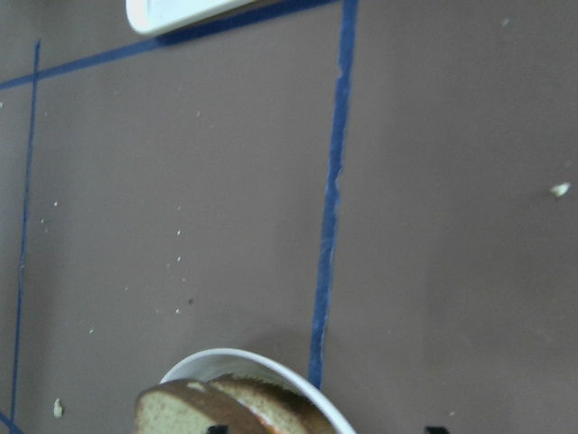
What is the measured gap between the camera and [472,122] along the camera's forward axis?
0.19 m

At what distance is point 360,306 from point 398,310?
2.1cm

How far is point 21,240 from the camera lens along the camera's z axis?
48.3cm

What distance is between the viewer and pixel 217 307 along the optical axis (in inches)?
11.40

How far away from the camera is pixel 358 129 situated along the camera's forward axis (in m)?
0.23

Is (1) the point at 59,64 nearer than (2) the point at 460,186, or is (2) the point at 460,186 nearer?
(2) the point at 460,186

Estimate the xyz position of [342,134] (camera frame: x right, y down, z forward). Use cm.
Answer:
(2.9, -4.6, 23.4)

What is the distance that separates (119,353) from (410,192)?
286mm

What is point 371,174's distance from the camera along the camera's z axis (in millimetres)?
223

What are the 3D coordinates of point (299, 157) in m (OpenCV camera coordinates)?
(0.006, -0.035, 0.251)

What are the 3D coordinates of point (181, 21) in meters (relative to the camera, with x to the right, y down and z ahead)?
(-0.079, -0.141, 0.302)

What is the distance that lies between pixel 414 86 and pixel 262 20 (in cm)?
11.8

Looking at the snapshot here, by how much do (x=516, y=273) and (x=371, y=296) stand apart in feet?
0.23

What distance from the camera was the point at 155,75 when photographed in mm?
338

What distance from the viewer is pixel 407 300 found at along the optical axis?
0.687 ft

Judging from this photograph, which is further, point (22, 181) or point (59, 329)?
point (22, 181)

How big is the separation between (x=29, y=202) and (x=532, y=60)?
0.50m

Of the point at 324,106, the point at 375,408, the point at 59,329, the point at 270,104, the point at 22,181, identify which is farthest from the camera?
the point at 22,181

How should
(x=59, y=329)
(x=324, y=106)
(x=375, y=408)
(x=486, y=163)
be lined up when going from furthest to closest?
(x=59, y=329) → (x=324, y=106) → (x=375, y=408) → (x=486, y=163)

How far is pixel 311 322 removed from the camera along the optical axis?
0.24m

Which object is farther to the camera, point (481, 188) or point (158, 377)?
point (158, 377)

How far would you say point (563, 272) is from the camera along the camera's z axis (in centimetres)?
17.1

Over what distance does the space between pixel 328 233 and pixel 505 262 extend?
91 millimetres
